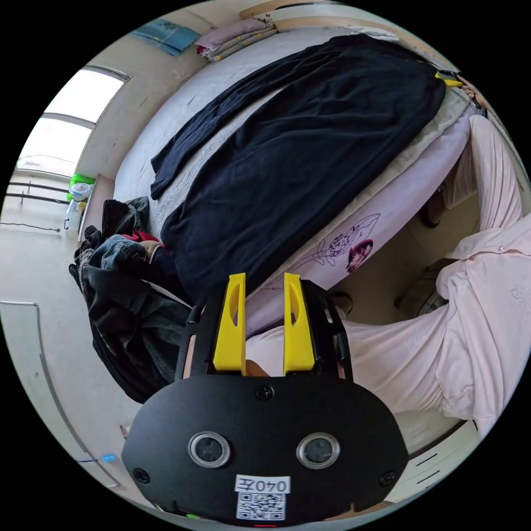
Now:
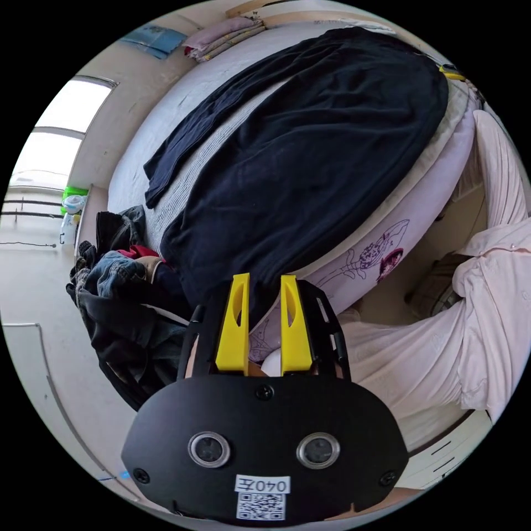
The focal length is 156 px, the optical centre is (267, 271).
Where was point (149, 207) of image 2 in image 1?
[153, 198]
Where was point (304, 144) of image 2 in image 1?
[288, 148]
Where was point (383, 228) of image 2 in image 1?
[352, 221]
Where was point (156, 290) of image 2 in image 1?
[153, 269]
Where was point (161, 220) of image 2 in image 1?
[164, 210]
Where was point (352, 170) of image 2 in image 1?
[327, 170]
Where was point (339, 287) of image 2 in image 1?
[308, 271]
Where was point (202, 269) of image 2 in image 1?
[194, 252]
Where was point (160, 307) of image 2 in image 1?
[155, 283]
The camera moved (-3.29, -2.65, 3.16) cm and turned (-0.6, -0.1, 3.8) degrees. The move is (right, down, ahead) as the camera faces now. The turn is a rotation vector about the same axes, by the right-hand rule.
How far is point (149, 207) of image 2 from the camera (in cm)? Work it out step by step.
Match in image 1: (153, 198)
Lens distortion: too large to triangulate
Depth ~ 37.8 cm
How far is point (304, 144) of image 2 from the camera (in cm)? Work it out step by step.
Match in image 1: (288, 148)
Lens distortion: too large to triangulate
Depth ~ 18.5 cm
